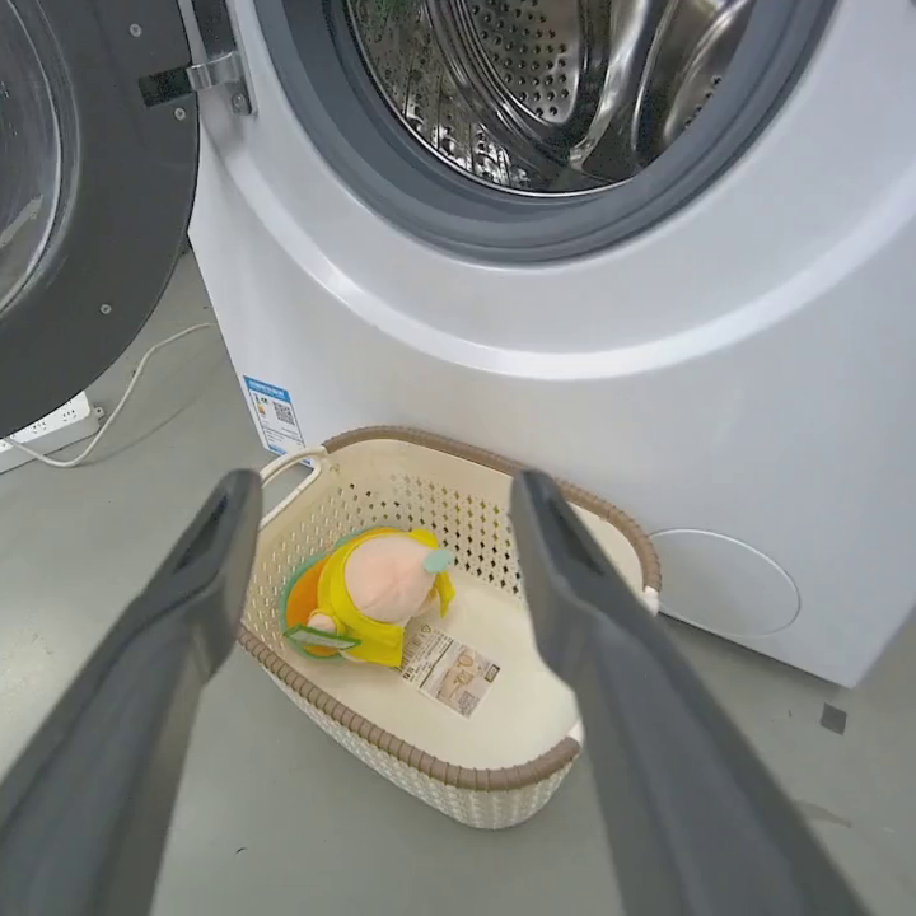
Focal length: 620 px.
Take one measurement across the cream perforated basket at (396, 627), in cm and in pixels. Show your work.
Real size ≈ 30.1 cm
Endpoints: (350, 433), (441, 810)
Size in pixels = √((441 - 350)² + (810 - 433)²) = 388 px
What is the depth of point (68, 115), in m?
0.400
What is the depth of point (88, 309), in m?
0.474
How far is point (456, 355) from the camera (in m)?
0.481
